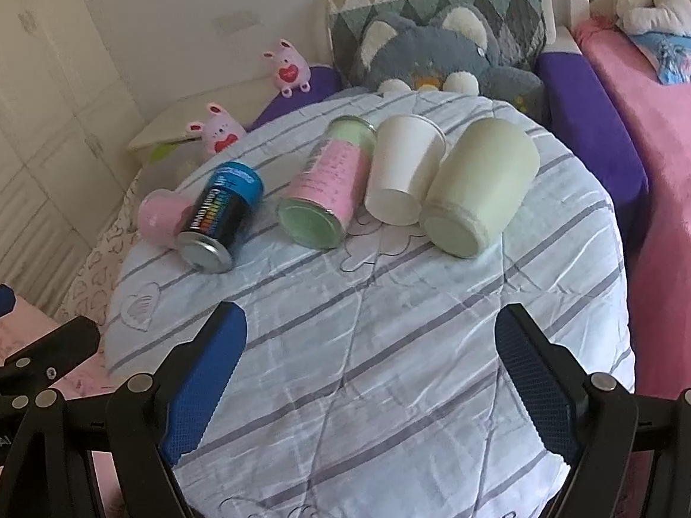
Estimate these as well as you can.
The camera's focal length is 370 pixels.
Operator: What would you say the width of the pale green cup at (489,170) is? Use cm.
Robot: 7 centimetres
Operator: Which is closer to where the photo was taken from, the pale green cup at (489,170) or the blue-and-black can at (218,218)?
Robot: the pale green cup
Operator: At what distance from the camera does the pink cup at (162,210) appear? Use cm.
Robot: 37 centimetres
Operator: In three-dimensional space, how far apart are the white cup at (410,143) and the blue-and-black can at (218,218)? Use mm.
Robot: 194 millimetres
